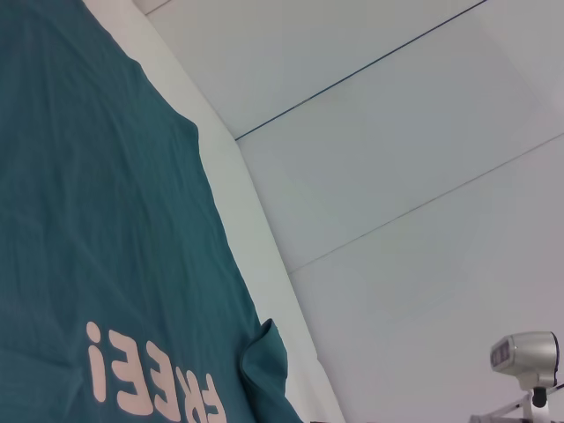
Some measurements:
(1) camera to point (298, 406) longer than camera to the shirt near (89, 221)? (yes/no)
Solution: Yes
(2) Work out how far point (298, 406) is from the shirt near (89, 221). Report lengths in centimetres.
Solution: 40.3 cm
(3) What distance is there between point (321, 334) and point (69, 37)? Report lengths in centimetres.
Solution: 68.1 cm
(4) What's the distance from my viewpoint to point (69, 37)? Report lengths in centimetres.
Solution: 54.3 cm
(5) What's the z-distance of point (332, 206) from the camera? Report lengths in centimetres.
Solution: 113.0 cm
